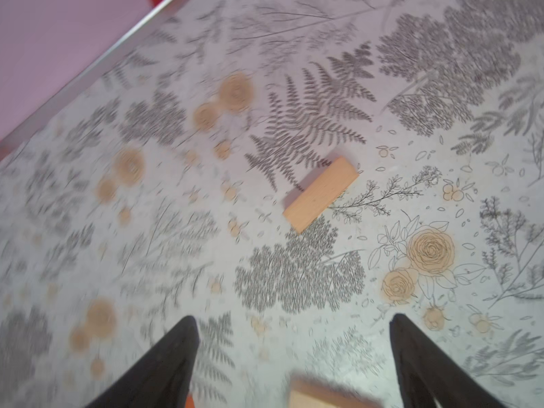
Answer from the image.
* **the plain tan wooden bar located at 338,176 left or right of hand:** Right
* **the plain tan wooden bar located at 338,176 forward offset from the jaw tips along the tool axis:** 5 in
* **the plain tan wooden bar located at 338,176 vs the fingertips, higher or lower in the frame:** Higher
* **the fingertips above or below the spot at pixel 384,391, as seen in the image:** Above
